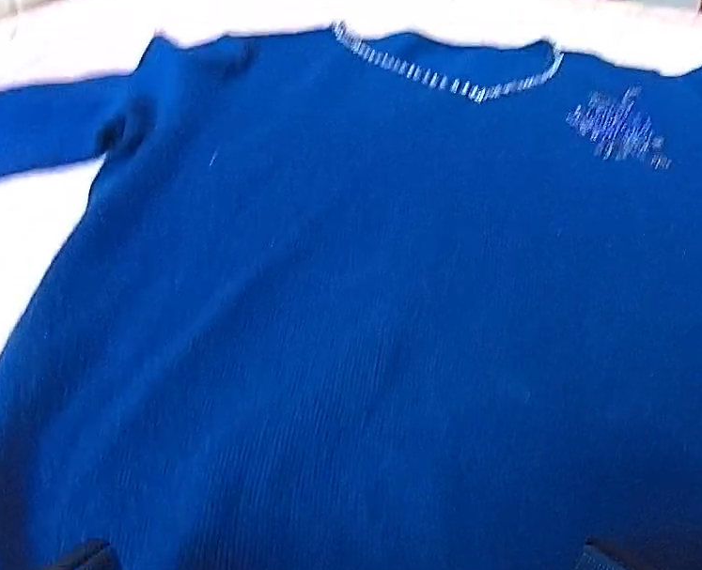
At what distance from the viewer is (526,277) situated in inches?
11.55

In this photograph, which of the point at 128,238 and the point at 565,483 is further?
the point at 128,238

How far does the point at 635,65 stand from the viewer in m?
0.570

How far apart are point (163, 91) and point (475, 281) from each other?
0.839 feet

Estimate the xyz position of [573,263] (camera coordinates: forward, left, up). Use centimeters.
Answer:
(30.3, -9.8, 1.1)

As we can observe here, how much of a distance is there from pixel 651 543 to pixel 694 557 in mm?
14

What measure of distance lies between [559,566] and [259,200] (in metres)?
0.222

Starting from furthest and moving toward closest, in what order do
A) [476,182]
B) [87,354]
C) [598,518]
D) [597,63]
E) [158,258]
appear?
[597,63], [476,182], [158,258], [87,354], [598,518]

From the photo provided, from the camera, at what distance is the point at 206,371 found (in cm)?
24.2

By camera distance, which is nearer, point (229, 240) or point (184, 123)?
point (229, 240)

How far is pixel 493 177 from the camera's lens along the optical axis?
0.363 m

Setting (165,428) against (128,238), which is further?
(128,238)

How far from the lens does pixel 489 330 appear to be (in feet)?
0.868

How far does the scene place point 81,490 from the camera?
204mm

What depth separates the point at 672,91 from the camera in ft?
1.615

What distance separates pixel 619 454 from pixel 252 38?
43.8cm

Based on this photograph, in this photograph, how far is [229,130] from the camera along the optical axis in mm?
394

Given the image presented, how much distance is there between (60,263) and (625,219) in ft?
0.882

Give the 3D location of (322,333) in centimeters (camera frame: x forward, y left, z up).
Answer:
(25.9, 1.0, -1.8)

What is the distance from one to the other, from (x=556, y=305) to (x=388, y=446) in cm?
10.3

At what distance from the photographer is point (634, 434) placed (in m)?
0.220

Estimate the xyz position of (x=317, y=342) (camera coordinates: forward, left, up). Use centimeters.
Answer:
(25.5, 1.2, -2.1)

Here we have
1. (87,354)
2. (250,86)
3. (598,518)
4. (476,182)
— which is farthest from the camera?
(250,86)
